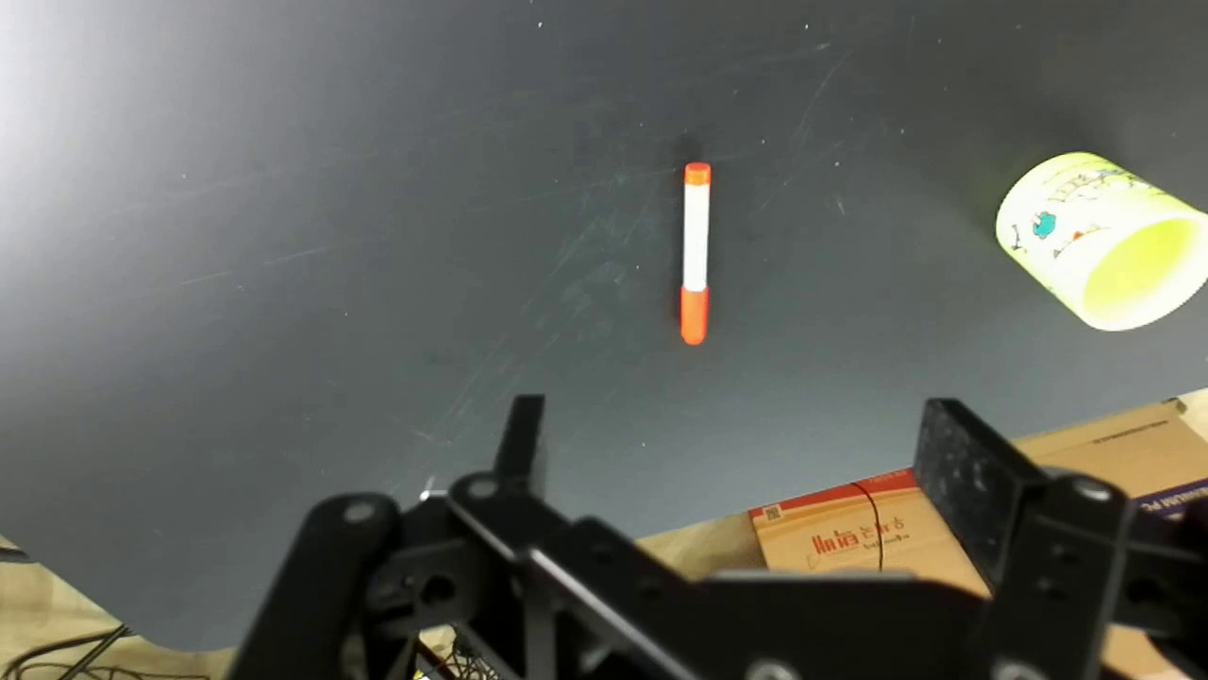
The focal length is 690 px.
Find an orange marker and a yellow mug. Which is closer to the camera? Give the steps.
Orange marker: pixel (696, 250), depth ~ 47.8 cm
Yellow mug: pixel (1085, 227), depth ~ 43.1 cm
Comparison: 43.1 < 47.8
Answer: yellow mug
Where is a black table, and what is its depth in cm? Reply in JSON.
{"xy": [283, 379], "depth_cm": 52.8}
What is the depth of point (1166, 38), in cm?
44.3
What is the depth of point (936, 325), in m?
0.565
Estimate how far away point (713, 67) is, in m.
0.422
